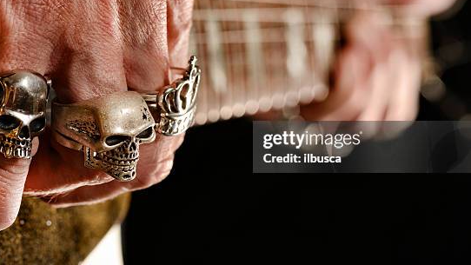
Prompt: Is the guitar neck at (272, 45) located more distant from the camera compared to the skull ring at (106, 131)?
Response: Yes

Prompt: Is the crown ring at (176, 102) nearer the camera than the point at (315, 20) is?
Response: Yes

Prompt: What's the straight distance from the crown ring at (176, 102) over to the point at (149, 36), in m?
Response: 0.026 m

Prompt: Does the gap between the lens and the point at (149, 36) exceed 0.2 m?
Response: Yes

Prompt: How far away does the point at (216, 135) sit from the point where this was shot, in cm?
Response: 75.1 cm

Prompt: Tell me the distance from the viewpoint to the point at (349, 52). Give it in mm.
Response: 763 mm

